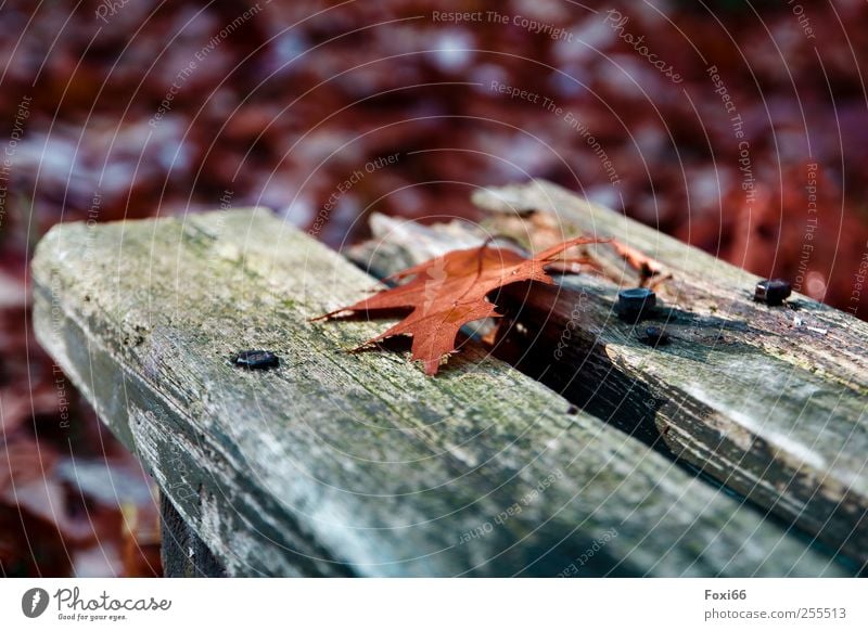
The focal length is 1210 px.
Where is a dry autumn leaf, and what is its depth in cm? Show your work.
Pixel: (455, 294)
Opposite edges: (318, 318), (598, 240)
Size in pixels = √((598 - 318)² + (318 - 240)²) = 291 px
Physical size ≈ 11.0 cm
Distance from the camera = focal length · physical size / size in pixels = 1210 · 11.0 / 291 = 45.7 cm
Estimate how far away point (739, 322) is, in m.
0.443
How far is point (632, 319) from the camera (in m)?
0.443
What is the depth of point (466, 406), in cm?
38.6
